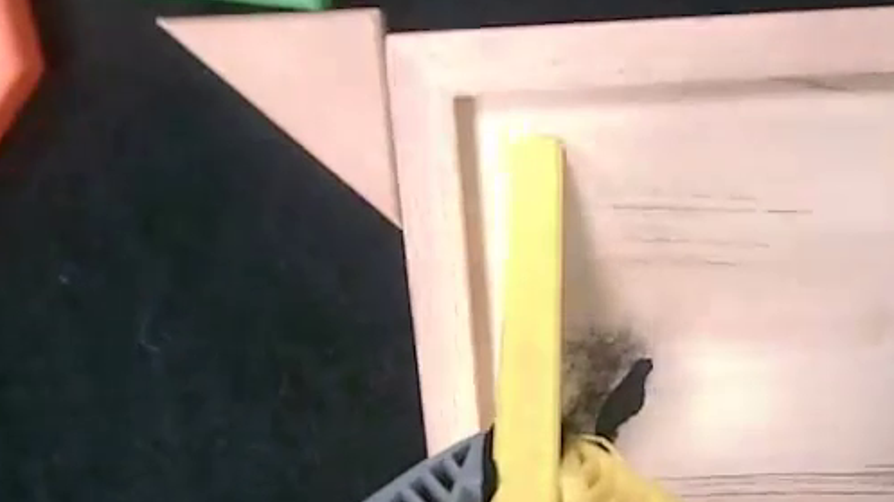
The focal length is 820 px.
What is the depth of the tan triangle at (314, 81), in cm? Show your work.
True span ≈ 2.4 cm
Edge pixels: (278, 124), (376, 10)
Span in the image = √((376 − 278)² + (124 − 10)²) = 150 px
Depth = focal length × true span / span in the image = 820 × 2.4 / 150 = 13.1 cm
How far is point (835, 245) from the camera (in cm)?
14.2
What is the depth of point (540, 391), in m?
0.123
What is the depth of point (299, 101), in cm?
13.1
